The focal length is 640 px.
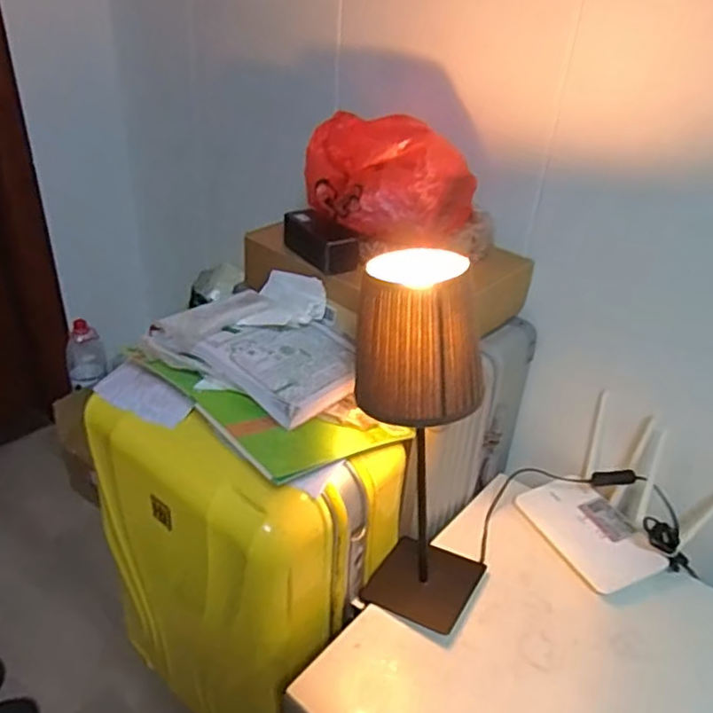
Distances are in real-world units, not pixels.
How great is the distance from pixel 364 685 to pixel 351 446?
10.99 inches

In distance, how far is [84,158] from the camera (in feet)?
4.921

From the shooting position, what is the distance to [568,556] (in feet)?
3.059

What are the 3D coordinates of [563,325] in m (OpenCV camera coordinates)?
(0.319, -0.048, 0.992)

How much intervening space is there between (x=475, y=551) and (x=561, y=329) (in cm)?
35.9

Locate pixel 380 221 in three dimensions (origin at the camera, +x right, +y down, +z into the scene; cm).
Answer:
(3.2, -18.0, 85.8)

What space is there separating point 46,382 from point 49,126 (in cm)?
66.8

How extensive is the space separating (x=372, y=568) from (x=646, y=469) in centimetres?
42.4

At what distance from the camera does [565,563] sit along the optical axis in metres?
0.925

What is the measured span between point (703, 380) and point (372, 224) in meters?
0.508

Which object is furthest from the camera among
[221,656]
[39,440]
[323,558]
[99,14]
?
[39,440]

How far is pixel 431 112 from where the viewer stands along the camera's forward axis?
0.981 m

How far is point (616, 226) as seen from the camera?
90.9 centimetres

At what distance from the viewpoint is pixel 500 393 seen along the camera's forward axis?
0.965 m

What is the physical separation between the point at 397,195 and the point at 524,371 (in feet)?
1.155

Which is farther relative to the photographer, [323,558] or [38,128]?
[38,128]

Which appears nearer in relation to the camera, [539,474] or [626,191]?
[626,191]

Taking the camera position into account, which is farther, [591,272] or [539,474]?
[539,474]

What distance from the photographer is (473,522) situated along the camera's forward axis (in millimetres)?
978

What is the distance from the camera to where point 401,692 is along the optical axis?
2.481 feet

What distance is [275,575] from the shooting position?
2.414 feet

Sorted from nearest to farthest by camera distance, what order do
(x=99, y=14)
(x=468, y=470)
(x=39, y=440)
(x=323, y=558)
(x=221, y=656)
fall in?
(x=323, y=558)
(x=221, y=656)
(x=468, y=470)
(x=99, y=14)
(x=39, y=440)

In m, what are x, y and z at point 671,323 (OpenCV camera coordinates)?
(0.445, -0.047, 0.909)
